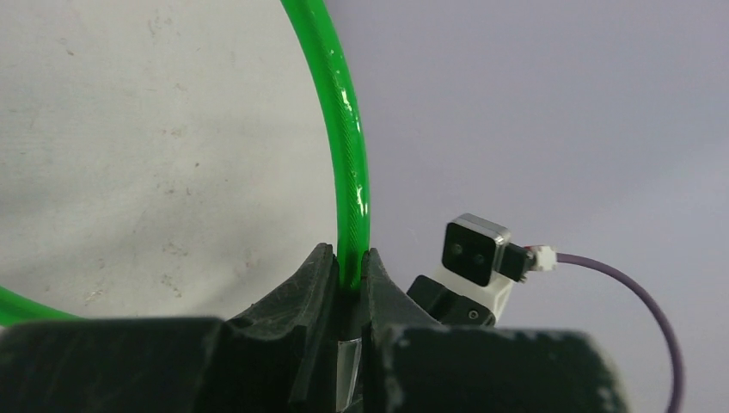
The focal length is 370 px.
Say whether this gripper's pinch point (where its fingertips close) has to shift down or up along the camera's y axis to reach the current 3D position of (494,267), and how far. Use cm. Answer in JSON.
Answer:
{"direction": "down", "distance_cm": 2.2}

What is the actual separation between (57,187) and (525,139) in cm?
58.3

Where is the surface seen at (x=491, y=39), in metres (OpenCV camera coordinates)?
(0.201, -0.268, 0.576)

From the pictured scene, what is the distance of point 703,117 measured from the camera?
511mm

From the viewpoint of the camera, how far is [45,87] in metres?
0.242

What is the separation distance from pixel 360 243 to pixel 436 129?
1.765 ft

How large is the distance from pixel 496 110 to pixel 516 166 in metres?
0.095

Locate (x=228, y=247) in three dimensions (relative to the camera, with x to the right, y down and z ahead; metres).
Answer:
(-0.146, 0.039, 0.403)

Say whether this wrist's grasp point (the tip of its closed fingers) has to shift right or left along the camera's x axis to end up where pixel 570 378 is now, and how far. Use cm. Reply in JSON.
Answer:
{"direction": "right", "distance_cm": 2.2}

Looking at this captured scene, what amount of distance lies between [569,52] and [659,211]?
274 mm

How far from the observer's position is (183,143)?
34.8cm

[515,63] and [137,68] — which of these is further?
[515,63]

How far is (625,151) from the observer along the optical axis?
1.786 feet

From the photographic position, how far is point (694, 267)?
1.817 feet

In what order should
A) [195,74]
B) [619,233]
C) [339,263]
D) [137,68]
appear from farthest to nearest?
[619,233] > [195,74] > [137,68] > [339,263]

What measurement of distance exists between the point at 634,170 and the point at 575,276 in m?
0.189

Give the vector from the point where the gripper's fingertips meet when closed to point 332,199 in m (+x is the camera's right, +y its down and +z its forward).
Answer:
(-0.047, -0.037, 0.499)

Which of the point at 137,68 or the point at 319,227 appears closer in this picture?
the point at 137,68

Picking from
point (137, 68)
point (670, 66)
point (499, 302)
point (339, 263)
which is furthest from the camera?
point (670, 66)

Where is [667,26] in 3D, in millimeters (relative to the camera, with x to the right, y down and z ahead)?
(415, -251, 500)

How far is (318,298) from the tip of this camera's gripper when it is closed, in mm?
58

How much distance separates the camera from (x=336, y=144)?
4.59 inches

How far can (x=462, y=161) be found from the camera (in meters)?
0.626

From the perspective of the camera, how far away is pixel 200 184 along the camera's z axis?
36.7cm

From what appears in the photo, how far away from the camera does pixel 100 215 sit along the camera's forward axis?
27.4cm

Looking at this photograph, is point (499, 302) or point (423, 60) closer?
point (499, 302)

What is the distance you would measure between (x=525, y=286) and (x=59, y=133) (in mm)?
662
